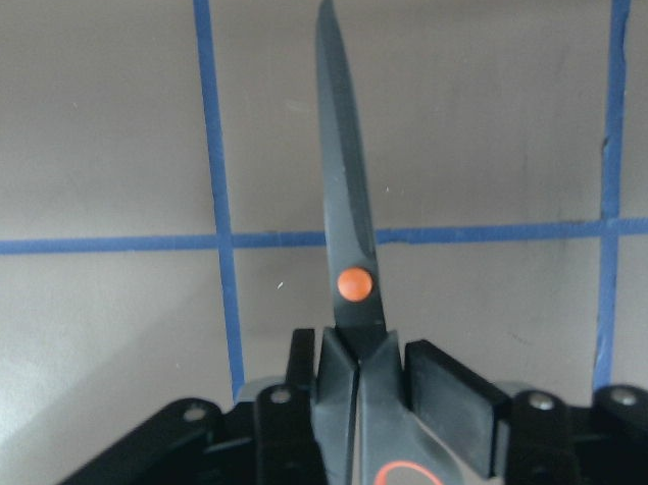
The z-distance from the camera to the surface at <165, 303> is 31.0 cm.
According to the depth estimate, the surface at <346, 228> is 13.6 cm from the camera.
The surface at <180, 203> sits 29.8 cm from the camera.
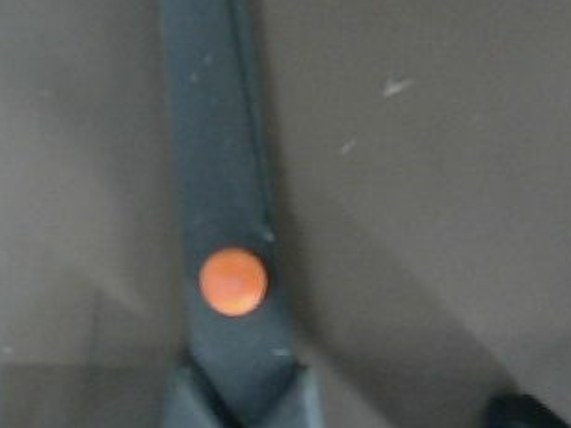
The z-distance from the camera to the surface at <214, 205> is 12.4 cm.
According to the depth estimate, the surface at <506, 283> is 12.9 cm from the camera.
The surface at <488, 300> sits 12.9 cm from the camera.
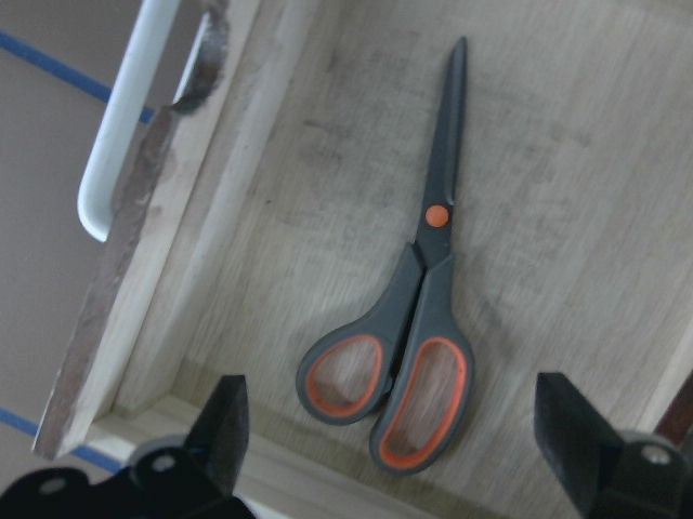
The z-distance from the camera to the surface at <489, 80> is 22.1 cm.
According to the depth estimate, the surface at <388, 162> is 22.7 cm from the camera.
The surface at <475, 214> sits 22.4 cm from the camera.
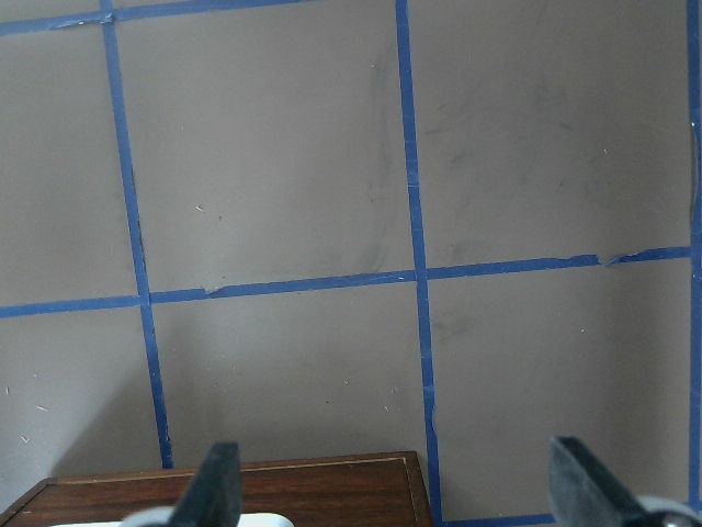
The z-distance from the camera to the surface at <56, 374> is 45.5 cm.
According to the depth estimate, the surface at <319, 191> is 43.1 cm from the camera.
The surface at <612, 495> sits 11.2 cm from the camera.
